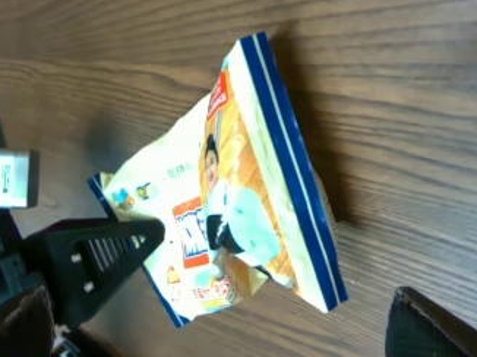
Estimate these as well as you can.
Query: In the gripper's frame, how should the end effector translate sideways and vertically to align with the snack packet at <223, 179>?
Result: Right by 2 millimeters; down by 41 millimeters.
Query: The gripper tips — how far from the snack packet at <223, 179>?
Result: 133 millimeters.
